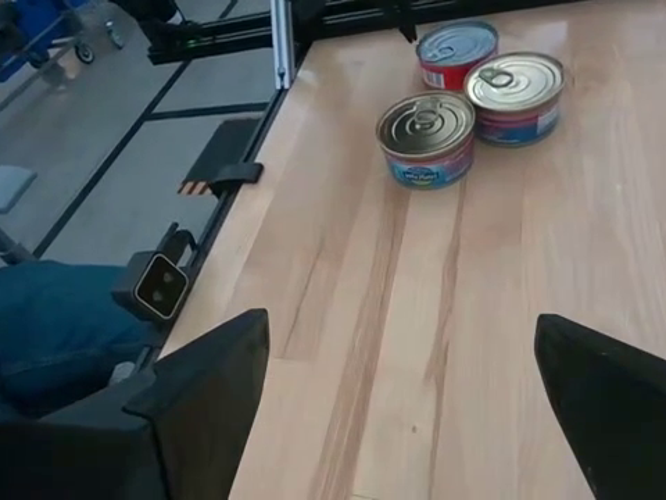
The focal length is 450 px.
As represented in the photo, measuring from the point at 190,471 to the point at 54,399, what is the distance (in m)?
0.787

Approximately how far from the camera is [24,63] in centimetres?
305.0

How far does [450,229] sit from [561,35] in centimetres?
28.9

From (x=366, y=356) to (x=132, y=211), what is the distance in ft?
6.215

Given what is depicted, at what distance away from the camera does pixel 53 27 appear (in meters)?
3.157

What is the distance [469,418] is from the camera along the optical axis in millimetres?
267

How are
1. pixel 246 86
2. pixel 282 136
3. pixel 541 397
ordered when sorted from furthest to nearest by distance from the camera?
1. pixel 246 86
2. pixel 282 136
3. pixel 541 397

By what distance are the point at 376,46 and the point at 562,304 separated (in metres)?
0.421

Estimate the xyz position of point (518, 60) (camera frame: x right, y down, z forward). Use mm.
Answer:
(169, -172, 394)

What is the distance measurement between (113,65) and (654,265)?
3.521 metres

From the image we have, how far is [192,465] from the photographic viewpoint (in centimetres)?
7.0

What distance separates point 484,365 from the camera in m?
0.283

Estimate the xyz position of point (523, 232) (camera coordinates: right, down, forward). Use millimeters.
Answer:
(147, -13, 334)

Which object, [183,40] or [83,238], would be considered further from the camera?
[83,238]

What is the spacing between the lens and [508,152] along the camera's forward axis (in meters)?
0.389

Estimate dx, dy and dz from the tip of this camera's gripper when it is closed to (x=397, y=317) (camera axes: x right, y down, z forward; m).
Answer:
(0.029, 0.030, 0.217)

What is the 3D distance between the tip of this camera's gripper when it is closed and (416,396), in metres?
0.197

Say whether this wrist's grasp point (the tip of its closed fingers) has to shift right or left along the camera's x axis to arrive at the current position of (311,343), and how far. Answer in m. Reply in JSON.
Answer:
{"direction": "left", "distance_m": 0.034}

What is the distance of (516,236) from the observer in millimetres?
334

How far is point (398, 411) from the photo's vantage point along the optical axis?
0.931 feet

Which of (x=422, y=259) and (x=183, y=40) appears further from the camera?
(x=183, y=40)

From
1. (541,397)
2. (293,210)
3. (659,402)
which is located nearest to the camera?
(659,402)

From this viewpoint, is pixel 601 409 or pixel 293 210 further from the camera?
pixel 293 210

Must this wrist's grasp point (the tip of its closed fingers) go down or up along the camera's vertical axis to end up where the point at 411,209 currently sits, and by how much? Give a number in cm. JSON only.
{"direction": "up", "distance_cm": 5.4}

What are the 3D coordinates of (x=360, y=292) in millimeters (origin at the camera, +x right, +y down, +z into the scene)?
(22, 33, 349)

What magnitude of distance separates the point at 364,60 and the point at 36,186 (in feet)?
7.792

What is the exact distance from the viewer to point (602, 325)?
274 millimetres
